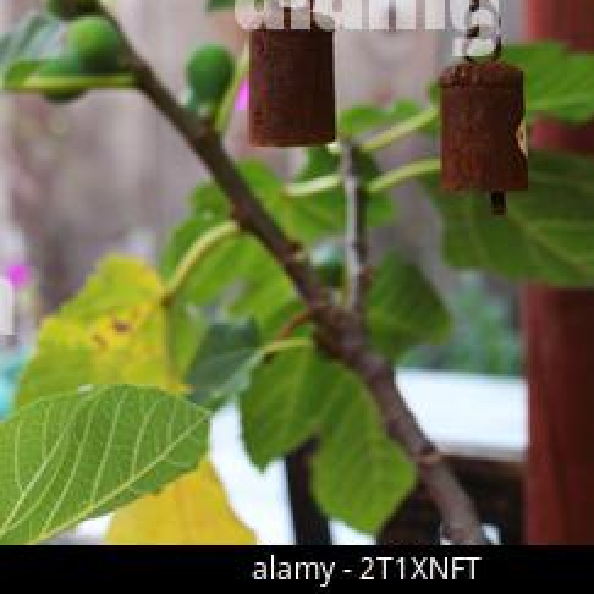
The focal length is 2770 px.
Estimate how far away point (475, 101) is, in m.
1.088
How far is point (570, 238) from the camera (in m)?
1.750
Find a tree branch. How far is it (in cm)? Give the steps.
Location: (319, 306)
Opposite edges: (103, 13), (485, 541)
Size in the image = √((485 − 103)² + (541 − 13)²) = 652 px
True size ≈ 37.2 cm
Depth = focal length × true size ÷ size in the image = 2770 × 37.2 ÷ 652 = 158.0 cm
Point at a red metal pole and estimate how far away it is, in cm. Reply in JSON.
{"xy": [585, 323], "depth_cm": 190.6}
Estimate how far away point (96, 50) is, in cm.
162.2
